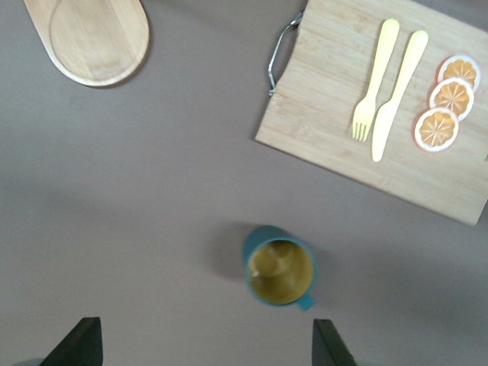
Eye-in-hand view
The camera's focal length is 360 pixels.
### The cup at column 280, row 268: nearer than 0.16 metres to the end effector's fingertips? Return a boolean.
False

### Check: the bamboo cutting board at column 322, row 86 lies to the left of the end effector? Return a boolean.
False

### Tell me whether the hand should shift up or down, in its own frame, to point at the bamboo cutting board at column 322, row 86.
Up

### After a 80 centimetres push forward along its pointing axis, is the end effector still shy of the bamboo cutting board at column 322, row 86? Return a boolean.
False

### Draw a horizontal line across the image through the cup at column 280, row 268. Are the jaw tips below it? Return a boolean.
True

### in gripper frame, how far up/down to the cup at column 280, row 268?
Down by 0.059 metres

